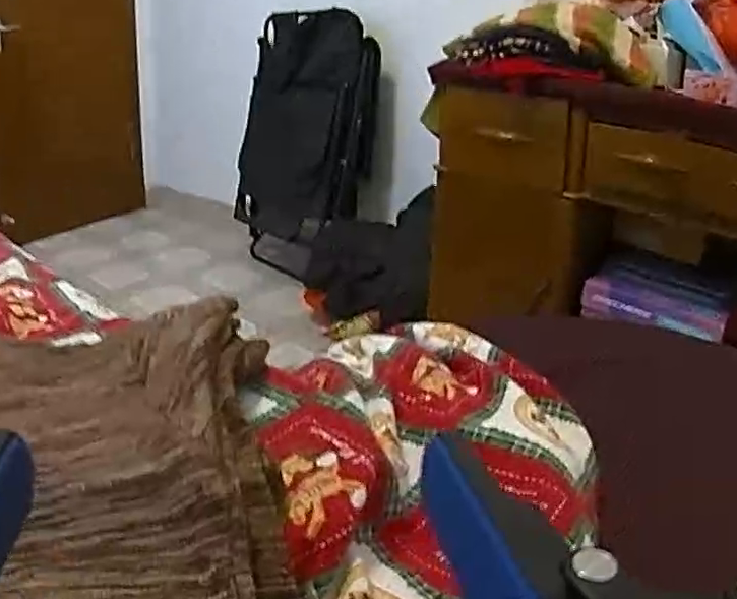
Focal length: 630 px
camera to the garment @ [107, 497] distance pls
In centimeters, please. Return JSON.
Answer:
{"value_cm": 24.0}
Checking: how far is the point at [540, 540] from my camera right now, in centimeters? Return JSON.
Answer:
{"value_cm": 9.0}
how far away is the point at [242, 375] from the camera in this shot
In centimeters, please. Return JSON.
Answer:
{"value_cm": 35.2}
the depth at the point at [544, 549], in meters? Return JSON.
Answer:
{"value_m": 0.087}
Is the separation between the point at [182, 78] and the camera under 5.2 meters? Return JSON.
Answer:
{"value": true}
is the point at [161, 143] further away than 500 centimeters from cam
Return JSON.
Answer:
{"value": false}
